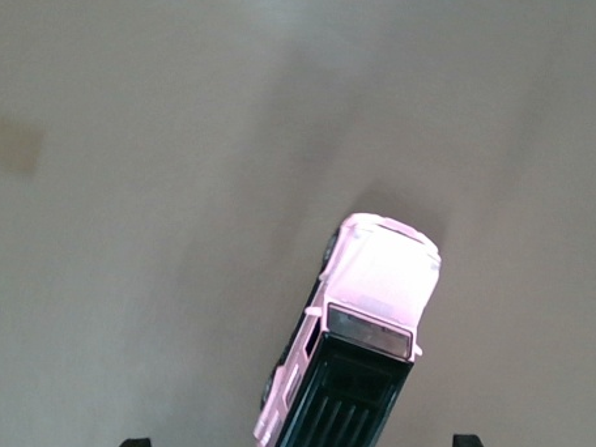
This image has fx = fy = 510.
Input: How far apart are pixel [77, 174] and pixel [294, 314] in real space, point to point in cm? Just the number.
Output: 12.2
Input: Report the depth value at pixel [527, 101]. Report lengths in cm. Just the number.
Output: 24.4
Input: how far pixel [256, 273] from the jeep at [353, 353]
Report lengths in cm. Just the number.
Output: 6.6
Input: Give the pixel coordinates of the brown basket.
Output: brown basket not visible
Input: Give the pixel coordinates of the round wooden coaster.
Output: not in this picture
